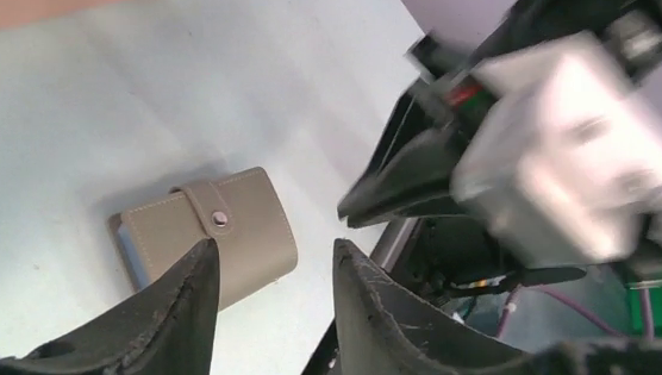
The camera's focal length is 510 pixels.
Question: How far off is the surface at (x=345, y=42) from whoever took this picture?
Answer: 50.1 centimeters or so.

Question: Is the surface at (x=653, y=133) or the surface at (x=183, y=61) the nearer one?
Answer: The nearer one is the surface at (x=653, y=133).

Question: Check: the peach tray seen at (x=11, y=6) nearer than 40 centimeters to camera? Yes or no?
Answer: yes

